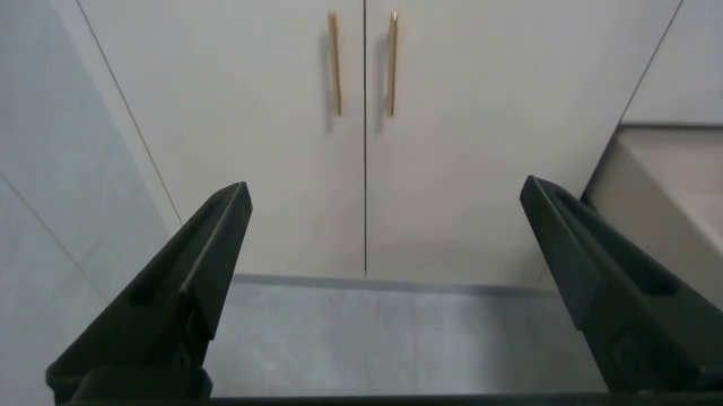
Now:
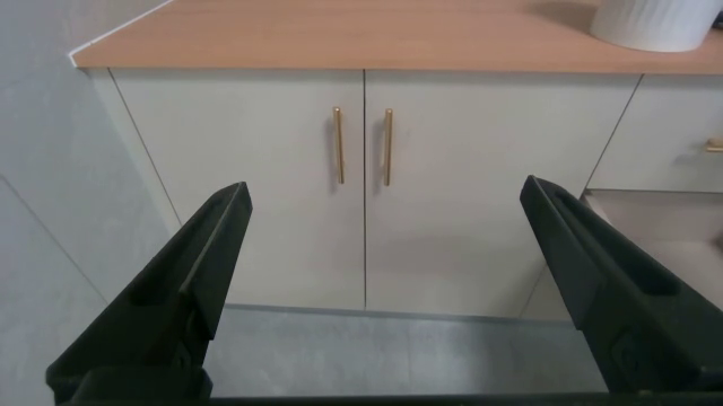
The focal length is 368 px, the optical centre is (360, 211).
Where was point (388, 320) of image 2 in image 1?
[390, 294]
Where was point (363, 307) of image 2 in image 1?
[363, 276]
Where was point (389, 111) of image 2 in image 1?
[393, 16]
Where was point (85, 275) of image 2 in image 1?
[37, 215]
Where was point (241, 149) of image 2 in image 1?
[223, 76]
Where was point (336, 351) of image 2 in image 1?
[333, 326]
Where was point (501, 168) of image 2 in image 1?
[522, 97]
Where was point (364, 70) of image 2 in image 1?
out of view
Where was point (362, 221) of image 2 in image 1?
[362, 168]
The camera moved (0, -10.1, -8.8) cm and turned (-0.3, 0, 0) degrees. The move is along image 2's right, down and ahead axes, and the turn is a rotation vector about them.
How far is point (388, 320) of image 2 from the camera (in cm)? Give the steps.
Same point in image 1: (390, 294)
Lens distortion: small
Corrected for the turn = (390, 294) rotated by (0.3, 0, 0) degrees = (390, 292)
Parallax in y = 292 − 320 = -28 px
Pixels from centre = 292 − 211 = 81 px
Depth = (focal length × move down − pixels from centre × move ahead) / parallax = (368 × (-10.1) − 81 × (-8.8)) / (-28) = (-3716.8 − (-712.8)) / (-28) = -3004 / (-28) = 107.3 cm
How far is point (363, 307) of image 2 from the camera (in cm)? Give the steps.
Same point in image 1: (363, 276)
Lens distortion: small
Corrected for the turn = (363, 276) rotated by (0.3, 0, 0) degrees = (363, 274)
Parallax in y = 274 − 307 = -33 px
Pixels from centre = 274 − 211 = 63 px
Depth = (focal length × move down − pixels from centre × move ahead) / parallax = (368 × (-10.1) − 63 × (-8.8)) / (-33) = (-3716.8 − (-554.4)) / (-33) = -3162.4 / (-33) = 95.8 cm
